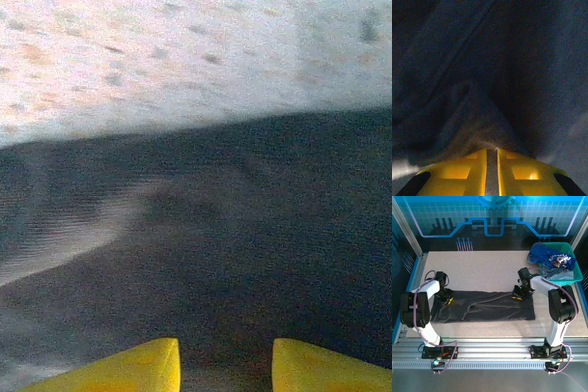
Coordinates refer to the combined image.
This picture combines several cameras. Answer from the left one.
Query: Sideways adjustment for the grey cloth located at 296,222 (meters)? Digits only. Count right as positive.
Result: 0.017
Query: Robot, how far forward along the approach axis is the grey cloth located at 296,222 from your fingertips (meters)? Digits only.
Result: 0.012
